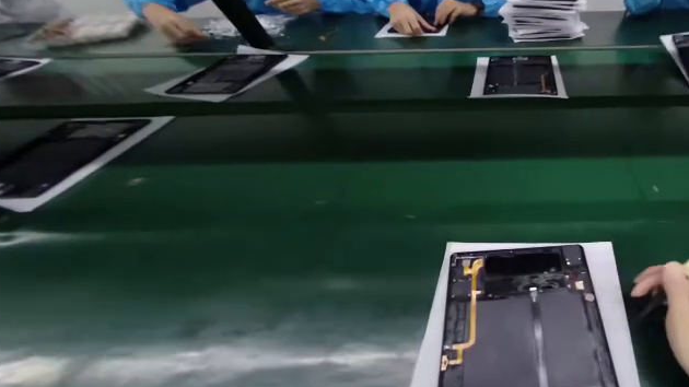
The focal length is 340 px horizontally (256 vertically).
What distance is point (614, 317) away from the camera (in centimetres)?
29.1

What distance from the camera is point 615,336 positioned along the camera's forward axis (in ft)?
0.928

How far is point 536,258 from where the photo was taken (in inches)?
14.31

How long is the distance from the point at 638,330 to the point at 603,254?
0.099 meters

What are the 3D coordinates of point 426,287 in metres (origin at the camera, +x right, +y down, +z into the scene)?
(0.085, 0.139, 0.410)

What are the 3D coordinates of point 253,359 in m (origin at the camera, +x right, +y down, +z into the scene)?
(-0.069, 0.206, 0.447)

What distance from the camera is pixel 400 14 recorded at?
92.2cm

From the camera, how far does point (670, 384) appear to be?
0.250 metres

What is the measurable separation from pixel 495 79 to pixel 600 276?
56.7cm

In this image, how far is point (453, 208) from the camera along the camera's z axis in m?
0.474

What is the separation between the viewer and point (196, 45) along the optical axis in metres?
1.294

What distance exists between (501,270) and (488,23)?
1.031m

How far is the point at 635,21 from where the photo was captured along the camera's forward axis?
0.785m

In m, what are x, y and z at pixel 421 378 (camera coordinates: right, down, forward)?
(0.069, 0.222, 0.352)

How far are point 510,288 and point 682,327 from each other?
0.173 metres

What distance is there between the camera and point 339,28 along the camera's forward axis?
121.2 cm
